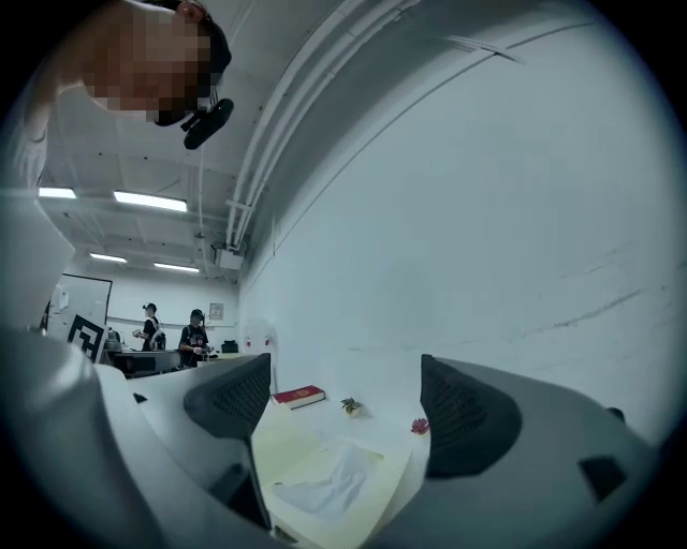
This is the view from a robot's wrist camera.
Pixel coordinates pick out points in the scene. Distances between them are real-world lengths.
est. distance the point at (x=326, y=314) to the point at (x=300, y=355)	18 inches.
the point at (x=300, y=355) z distance from camera	42 inches.
the point at (x=205, y=245) / the point at (x=375, y=314) distance	154 inches.
depth at the point at (x=329, y=144)	47 inches.
measured depth of the point at (x=375, y=314)	25 inches.
distance from the point at (x=257, y=282) to the point at (x=258, y=283)	2 inches.
